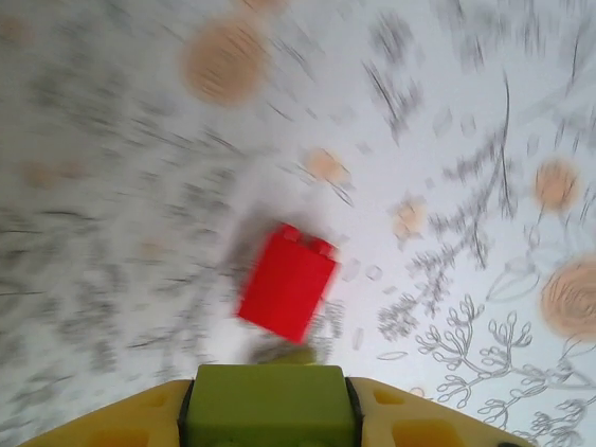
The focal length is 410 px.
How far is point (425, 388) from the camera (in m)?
0.201
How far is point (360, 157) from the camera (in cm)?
19.1
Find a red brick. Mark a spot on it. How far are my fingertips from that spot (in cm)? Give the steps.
Where the fingertips would meet: at (268, 401), depth ≈ 9.4 cm
Red brick: at (288, 283), depth ≈ 16.8 cm
Forward = object depth − fingertip depth = 16.8 − 9.4 = 7.4 cm
Right of the fingertips ≈ 0.9 cm
Down from the fingertips ≈ -2.1 cm
Distance = √(forward² + right² + down²) = √(7.4² + 0.9² + (-2.1)²) = 7.7 cm
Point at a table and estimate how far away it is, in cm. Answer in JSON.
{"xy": [78, 208], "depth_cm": 20.4}
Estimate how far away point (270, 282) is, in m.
0.169
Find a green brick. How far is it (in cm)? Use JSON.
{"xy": [267, 412], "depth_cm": 7.8}
